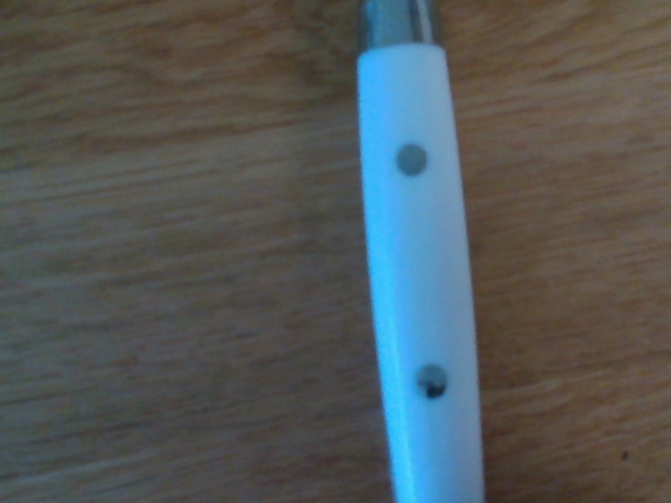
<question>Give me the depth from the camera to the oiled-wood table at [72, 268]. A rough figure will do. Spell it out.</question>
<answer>One hundred fifty-seven millimetres</answer>
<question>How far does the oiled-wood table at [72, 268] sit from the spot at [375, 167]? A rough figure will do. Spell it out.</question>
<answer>Fifty-two millimetres</answer>
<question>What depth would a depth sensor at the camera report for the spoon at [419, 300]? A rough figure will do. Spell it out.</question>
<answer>One hundred forty-three millimetres</answer>
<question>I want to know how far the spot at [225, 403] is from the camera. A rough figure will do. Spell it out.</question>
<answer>One hundred fifty-four millimetres</answer>
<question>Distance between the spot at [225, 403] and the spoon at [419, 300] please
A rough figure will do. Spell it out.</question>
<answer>Thirty-six millimetres</answer>
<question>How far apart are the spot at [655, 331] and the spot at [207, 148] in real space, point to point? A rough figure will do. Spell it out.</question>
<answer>Seventy-nine millimetres</answer>
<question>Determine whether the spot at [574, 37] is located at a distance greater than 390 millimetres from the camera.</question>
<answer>No</answer>
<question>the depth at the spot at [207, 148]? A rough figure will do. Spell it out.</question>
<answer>One hundred sixty millimetres</answer>
